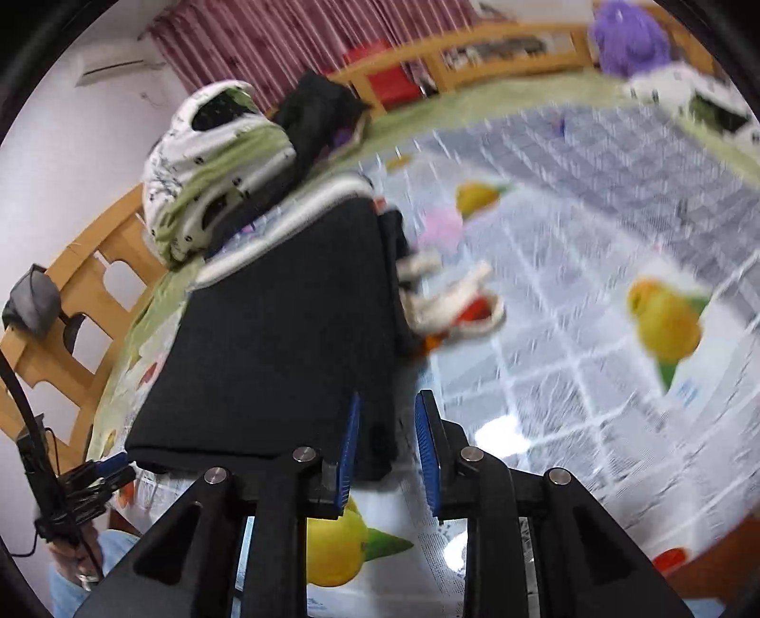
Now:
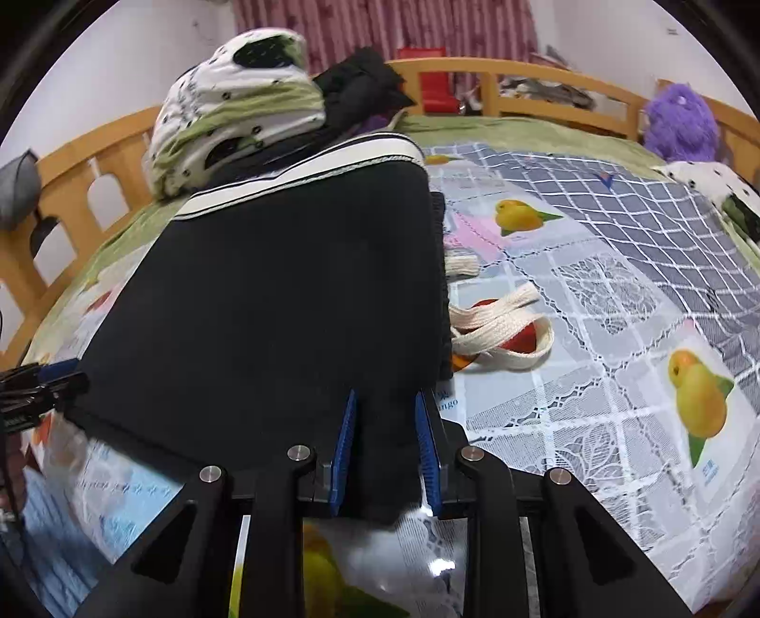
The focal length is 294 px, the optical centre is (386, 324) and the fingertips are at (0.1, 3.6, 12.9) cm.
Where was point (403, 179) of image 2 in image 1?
[357, 214]
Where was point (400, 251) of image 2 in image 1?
[363, 274]
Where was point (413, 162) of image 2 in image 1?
[362, 193]
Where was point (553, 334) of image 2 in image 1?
[504, 301]
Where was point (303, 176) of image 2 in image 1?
[286, 233]
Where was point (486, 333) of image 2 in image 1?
[452, 313]
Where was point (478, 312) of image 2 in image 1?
[444, 298]
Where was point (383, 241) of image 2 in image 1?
[351, 269]
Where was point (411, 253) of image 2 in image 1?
[371, 273]
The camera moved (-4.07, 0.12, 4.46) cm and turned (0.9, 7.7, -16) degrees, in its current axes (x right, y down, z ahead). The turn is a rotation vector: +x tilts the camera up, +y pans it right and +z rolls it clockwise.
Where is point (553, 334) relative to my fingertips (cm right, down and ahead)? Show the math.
Match in image 1: (504, 301)
Lens distortion: too large to triangulate
Depth by eye ≈ 14.1 cm
Right of the camera ≈ 9.1 cm
Down from the camera ≈ 0.6 cm
From the fingertips = (right, down, depth) − fingertips = (9.1, 0.6, 14.1) − (0.1, 3.6, 12.9) = (9.0, -3.0, 1.2) cm
If I closed now, would that point be between the fingertips? no
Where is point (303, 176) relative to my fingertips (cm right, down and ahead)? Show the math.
Match in image 1: (286, 233)
Lens distortion: significant, but it mostly cancels in the depth
Corrected for the turn = (286, 233) rotated by (-0.9, -7.7, 16) degrees = (271, 203)
Shift in x = 271 − 303 = -32 px
Pixels from centre = 271 − 386 = -115 px
Depth = (focal length × move right − pixels from centre × move ahead) / shift = (294 × (-4.07) − (-115) × 4.46) / (-32) = (-1196.58 − (-512.9)) / (-32) = -683.68 / (-32) = 21.4 cm
Right of the camera ≈ -6.9 cm
Down from the camera ≈ -12.2 cm
From the fingertips = (right, down, depth) − fingertips = (-6.9, -12.2, 21.4) − (0.1, 3.6, 12.9) = (-7.0, -15.8, 8.5) cm
If I closed now, would that point be between the fingertips? no
